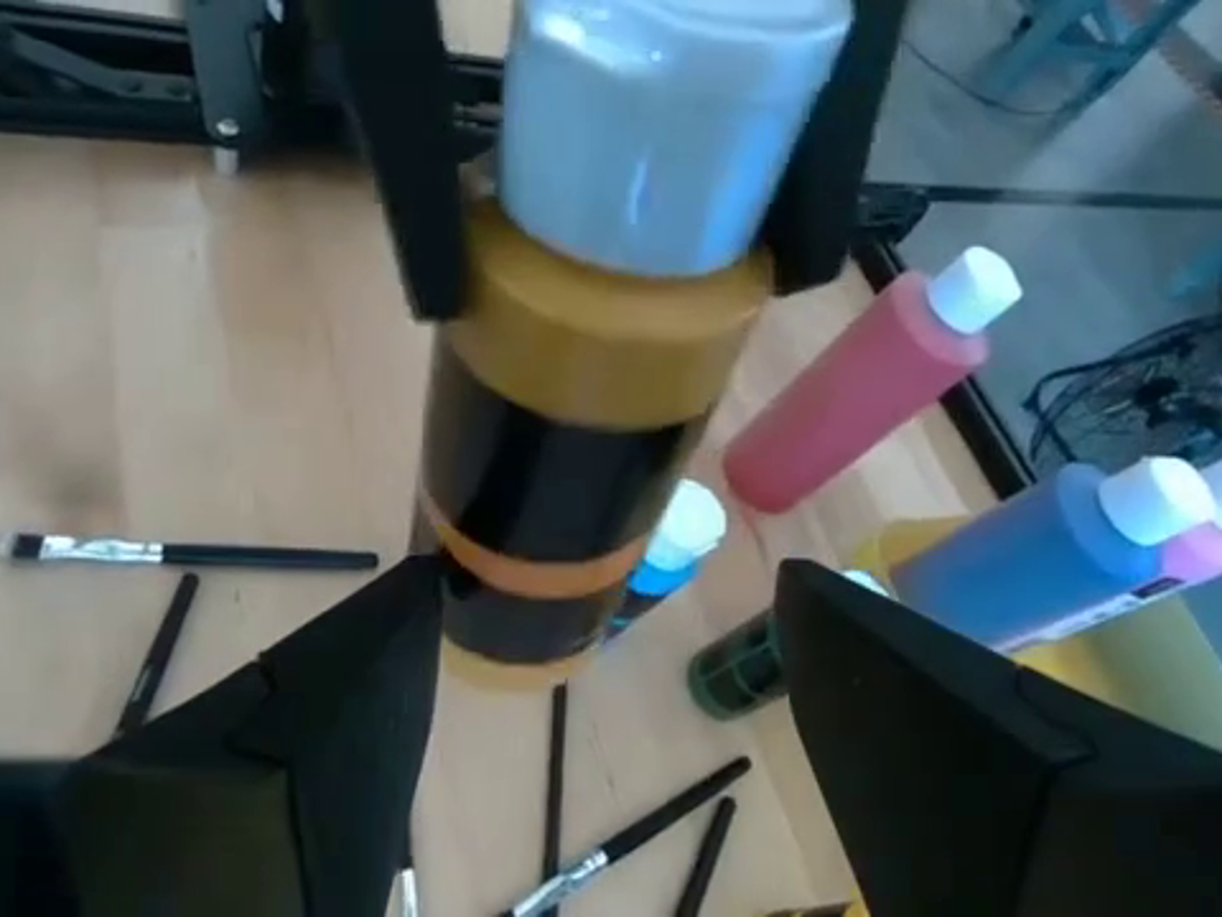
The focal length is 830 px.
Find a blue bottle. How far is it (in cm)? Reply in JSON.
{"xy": [1057, 551], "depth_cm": 30.5}
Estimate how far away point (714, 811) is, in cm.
33.8
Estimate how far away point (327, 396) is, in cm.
37.6
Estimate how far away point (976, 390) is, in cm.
52.7
